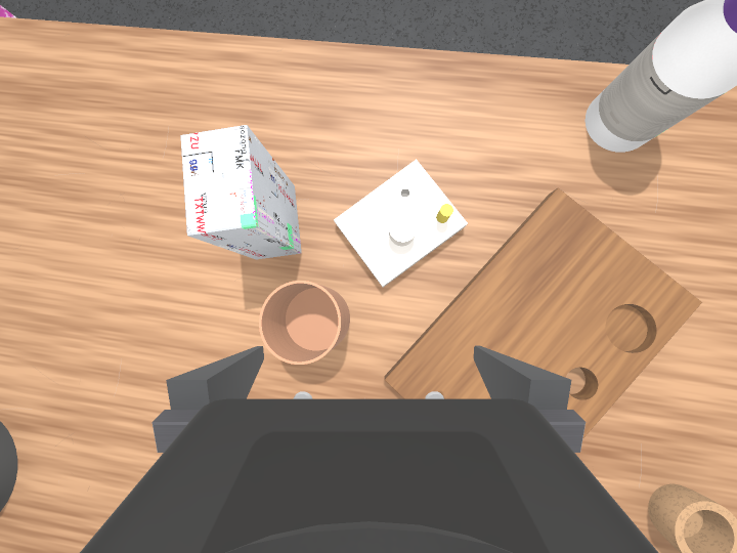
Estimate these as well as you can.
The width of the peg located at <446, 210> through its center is 0.008 m.
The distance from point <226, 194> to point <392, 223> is 0.101 m.
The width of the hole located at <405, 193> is 0.006 m.
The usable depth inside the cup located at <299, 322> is 0.042 m.
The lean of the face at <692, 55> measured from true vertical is 30 deg.
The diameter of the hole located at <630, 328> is 0.032 m.
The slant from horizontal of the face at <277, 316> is 89 deg.
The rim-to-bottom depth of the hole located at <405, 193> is 0.009 m.
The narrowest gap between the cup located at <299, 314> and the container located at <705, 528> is 0.228 m.
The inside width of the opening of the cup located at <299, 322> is 0.046 m.
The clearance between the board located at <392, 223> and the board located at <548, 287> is 0.029 m.
